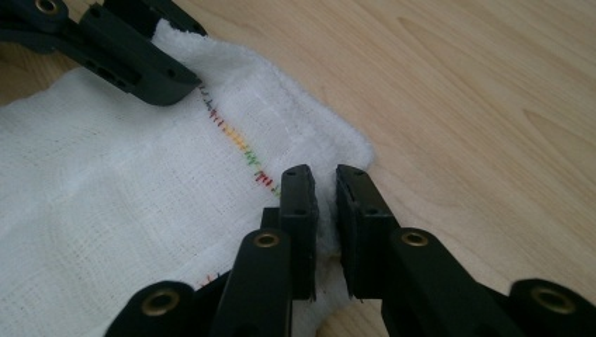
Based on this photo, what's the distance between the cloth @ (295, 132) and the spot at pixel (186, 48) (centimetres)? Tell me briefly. 4.6 cm or so.
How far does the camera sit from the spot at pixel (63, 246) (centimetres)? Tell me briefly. 8.7 cm or so.
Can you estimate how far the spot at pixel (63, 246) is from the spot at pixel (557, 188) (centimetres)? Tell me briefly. About 17.8 cm.
